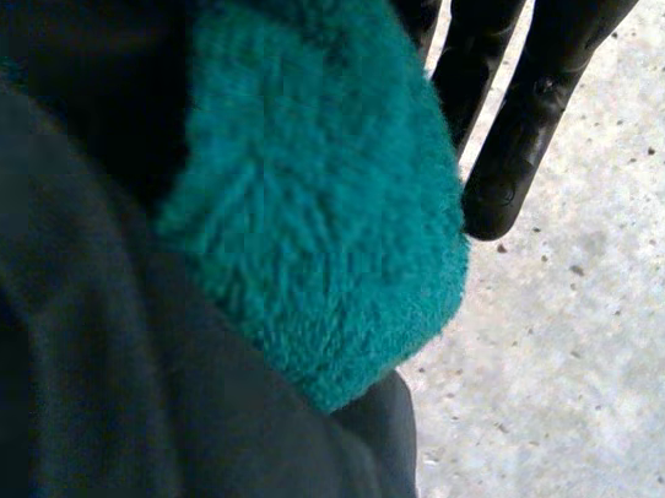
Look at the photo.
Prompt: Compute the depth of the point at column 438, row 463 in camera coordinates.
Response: About 18 inches.

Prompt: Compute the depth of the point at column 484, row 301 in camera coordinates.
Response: About 19 inches.

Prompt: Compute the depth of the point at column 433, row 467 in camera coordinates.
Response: About 18 inches.

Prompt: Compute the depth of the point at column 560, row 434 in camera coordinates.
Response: About 18 inches.

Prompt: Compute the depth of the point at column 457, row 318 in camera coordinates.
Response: About 19 inches.

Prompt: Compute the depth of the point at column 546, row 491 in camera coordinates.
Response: About 18 inches.

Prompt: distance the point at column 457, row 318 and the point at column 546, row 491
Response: About 7 inches.

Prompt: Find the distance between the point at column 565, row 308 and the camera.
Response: About 18 inches.

